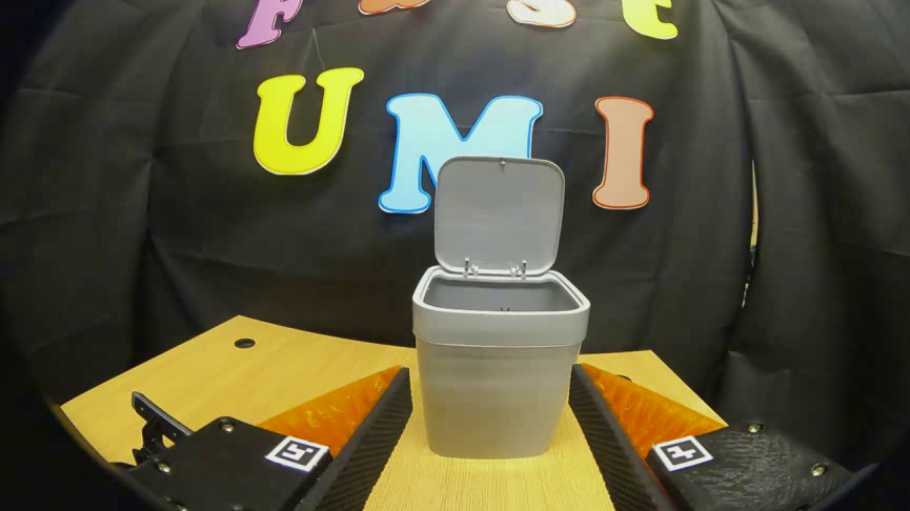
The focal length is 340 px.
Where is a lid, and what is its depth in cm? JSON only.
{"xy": [500, 192], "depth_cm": 48.5}
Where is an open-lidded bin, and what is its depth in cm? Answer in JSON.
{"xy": [471, 326], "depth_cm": 31.8}
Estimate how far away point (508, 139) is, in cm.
69.1
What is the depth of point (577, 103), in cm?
70.1
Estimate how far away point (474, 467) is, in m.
0.350
